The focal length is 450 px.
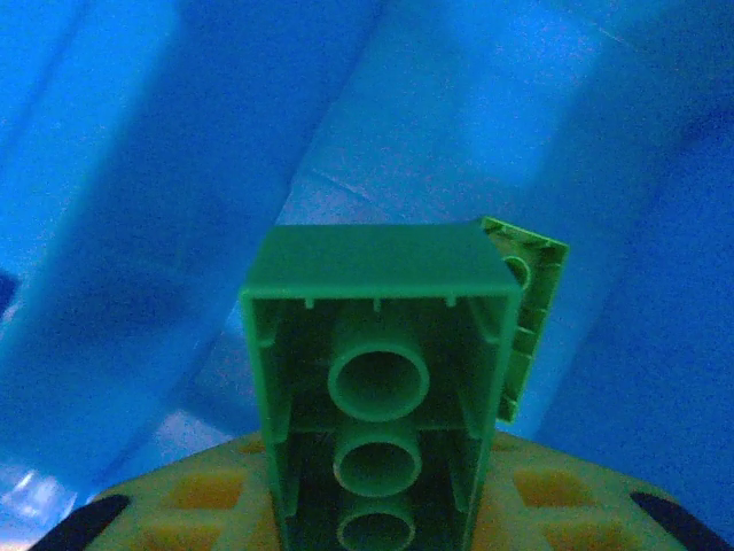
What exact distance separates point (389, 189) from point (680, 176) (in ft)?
0.364

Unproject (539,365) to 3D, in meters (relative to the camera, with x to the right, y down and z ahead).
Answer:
(0.066, 0.033, 0.172)

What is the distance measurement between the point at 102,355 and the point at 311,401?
45 mm

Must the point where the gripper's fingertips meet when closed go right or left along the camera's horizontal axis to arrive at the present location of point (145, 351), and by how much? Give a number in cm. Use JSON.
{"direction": "left", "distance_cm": 5.4}

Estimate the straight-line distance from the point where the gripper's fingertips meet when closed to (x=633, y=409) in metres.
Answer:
0.096

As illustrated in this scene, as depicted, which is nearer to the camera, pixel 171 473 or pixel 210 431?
pixel 171 473

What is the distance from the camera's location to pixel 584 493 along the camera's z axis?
0.065 metres

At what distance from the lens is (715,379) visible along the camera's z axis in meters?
0.123

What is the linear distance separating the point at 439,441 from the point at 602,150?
14.6cm

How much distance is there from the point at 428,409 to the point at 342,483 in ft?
0.055

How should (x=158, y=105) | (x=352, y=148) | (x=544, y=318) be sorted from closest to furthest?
1. (x=158, y=105)
2. (x=544, y=318)
3. (x=352, y=148)

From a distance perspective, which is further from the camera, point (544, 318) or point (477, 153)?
point (477, 153)

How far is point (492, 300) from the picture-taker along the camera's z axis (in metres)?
0.058

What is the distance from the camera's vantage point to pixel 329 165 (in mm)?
168

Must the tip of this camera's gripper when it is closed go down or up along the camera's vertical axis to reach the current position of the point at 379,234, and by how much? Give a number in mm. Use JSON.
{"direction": "up", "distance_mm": 41}

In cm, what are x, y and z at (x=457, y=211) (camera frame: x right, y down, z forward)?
(3.3, -2.6, 17.0)

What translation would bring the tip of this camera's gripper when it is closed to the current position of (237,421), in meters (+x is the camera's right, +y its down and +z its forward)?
(-0.050, 0.018, 0.072)

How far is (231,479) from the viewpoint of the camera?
70 millimetres

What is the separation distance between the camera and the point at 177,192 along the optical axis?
0.083 m

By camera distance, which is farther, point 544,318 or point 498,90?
point 498,90

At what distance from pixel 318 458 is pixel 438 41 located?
0.156 metres

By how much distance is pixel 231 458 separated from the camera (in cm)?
7.4

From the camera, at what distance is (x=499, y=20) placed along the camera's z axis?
170 millimetres

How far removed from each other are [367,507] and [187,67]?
74mm

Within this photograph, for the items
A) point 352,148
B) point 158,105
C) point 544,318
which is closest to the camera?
point 158,105

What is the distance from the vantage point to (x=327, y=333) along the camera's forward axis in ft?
0.235

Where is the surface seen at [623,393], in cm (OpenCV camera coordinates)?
(8.4, 3.7, 14.7)
